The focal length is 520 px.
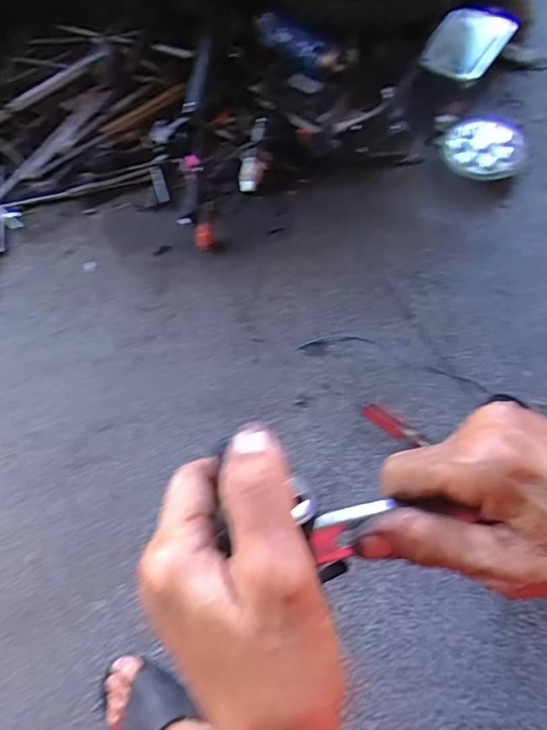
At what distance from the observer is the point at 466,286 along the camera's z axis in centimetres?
78.5

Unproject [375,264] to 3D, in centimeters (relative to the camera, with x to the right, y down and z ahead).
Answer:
(15.9, -15.7, 80.7)

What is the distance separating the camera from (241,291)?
81.0cm

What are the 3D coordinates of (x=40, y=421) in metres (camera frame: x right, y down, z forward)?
(-0.352, 0.086, 0.784)

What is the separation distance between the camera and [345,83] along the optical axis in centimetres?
87.7

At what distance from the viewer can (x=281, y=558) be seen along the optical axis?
6.59 inches

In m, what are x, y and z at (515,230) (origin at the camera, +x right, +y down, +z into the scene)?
(0.372, -0.207, 0.796)

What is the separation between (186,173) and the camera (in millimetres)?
905

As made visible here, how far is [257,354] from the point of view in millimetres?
786

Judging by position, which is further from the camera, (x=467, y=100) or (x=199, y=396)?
(x=467, y=100)

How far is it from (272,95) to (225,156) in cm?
13.7

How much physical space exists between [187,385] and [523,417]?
0.620 meters

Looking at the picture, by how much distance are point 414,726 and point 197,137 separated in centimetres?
93.9

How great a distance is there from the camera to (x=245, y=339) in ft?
2.609

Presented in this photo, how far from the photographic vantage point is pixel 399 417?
2.404 ft

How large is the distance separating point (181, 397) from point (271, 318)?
7.23 inches

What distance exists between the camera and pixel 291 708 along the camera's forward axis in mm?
159

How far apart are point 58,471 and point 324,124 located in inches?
27.57

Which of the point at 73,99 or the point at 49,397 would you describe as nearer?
the point at 49,397

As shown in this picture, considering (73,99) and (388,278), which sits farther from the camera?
(73,99)
